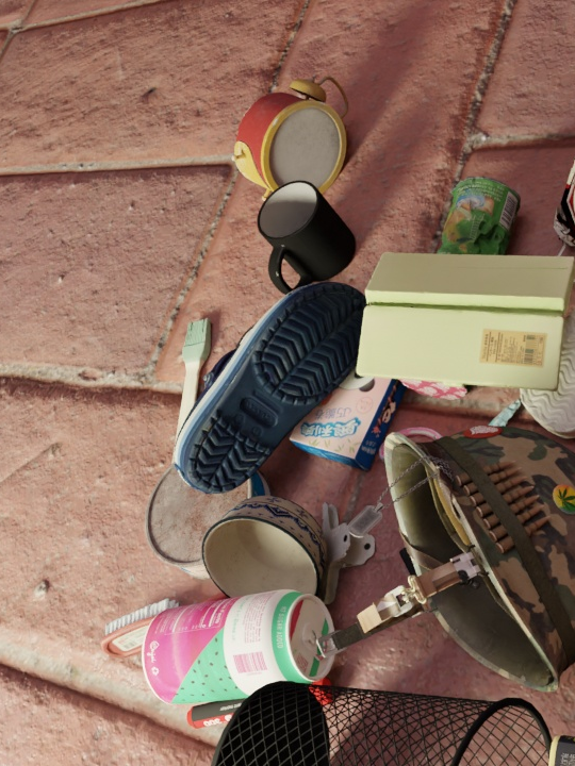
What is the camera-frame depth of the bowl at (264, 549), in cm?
90.8
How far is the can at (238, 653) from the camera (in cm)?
87.8
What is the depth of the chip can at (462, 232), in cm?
96.5
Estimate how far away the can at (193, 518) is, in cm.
99.9
